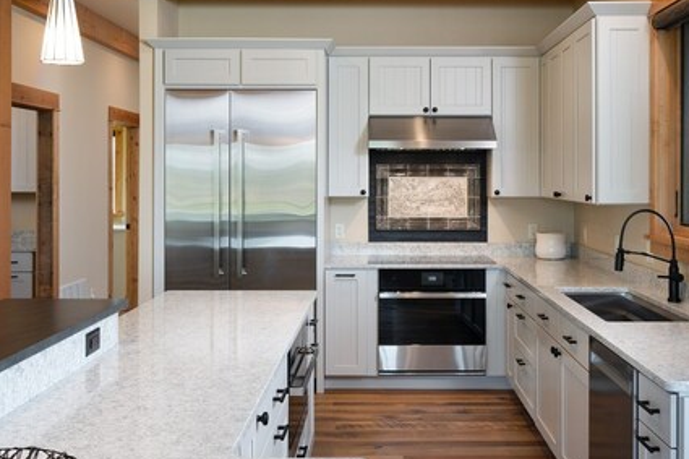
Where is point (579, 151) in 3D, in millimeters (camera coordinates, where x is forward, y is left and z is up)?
(3751, -1365, 451)

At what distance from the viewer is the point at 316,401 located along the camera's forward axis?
4489 millimetres

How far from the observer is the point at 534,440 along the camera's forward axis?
3.75 m

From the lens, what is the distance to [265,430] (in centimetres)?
207

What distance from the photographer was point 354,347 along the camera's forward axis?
4.61 m

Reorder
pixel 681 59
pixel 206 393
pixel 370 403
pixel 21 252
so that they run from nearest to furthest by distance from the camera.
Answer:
pixel 206 393
pixel 681 59
pixel 370 403
pixel 21 252

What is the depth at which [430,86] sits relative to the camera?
4684 mm

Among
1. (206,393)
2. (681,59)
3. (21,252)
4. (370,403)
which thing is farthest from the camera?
(21,252)

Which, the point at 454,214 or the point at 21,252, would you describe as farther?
the point at 21,252

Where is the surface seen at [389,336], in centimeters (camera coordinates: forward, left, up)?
(459, -32, -73)

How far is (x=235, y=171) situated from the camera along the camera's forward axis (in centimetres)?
455

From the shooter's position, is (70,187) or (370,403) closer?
(370,403)

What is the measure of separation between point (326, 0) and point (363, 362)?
2.69 m

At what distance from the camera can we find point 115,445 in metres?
1.52

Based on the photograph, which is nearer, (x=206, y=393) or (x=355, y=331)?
(x=206, y=393)

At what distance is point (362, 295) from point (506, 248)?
123 cm

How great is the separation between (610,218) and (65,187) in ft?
15.6

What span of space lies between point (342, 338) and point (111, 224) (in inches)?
149

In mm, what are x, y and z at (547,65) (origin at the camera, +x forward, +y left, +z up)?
(4454, -1403, 1132)

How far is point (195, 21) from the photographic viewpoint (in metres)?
5.08

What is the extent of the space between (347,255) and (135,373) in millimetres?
3045

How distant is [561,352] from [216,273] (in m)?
2.43

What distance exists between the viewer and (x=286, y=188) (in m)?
4.54
